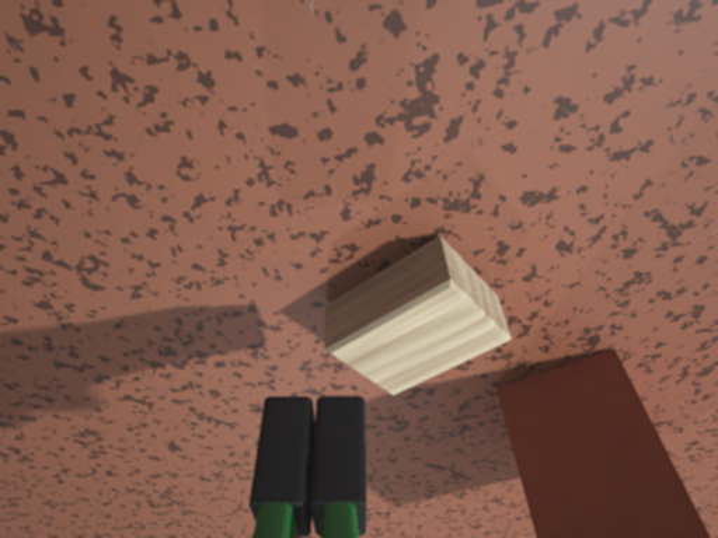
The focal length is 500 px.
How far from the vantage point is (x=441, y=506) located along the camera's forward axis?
0.801 ft

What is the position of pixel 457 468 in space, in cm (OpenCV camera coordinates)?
(4.3, 8.7, 21.6)

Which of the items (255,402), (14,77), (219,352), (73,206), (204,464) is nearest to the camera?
(14,77)

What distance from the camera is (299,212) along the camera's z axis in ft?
0.387

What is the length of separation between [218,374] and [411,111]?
0.350 ft

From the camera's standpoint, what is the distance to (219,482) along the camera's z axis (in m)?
0.217

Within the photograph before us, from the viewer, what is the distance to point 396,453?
8.04 inches

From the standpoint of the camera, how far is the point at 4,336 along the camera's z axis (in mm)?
146

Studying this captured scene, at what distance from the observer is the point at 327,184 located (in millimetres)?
113

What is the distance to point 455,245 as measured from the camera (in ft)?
0.417

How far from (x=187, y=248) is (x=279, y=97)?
48mm

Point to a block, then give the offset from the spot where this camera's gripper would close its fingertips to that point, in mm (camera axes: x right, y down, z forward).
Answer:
(415,320), offset (24, -23, 2)

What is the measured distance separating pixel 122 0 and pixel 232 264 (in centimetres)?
6.3

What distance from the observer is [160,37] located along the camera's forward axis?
3.54 inches

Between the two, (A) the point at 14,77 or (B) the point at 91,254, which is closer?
(A) the point at 14,77

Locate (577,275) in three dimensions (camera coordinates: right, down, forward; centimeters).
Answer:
(6.0, 0.2, 13.6)

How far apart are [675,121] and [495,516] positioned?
0.718 feet

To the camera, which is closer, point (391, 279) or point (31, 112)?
point (31, 112)
